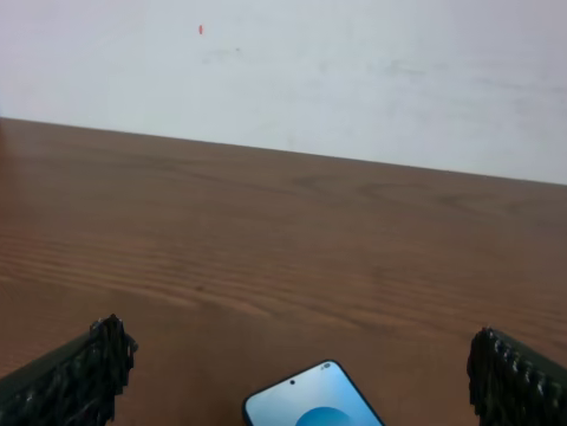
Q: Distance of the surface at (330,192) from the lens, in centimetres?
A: 51.4 centimetres
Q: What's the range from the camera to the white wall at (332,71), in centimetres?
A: 55.1 centimetres
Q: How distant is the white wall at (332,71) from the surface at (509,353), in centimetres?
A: 52.5 centimetres
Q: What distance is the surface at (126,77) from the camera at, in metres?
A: 0.594 metres
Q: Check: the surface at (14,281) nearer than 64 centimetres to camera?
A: Yep
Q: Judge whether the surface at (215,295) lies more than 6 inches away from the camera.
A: Yep
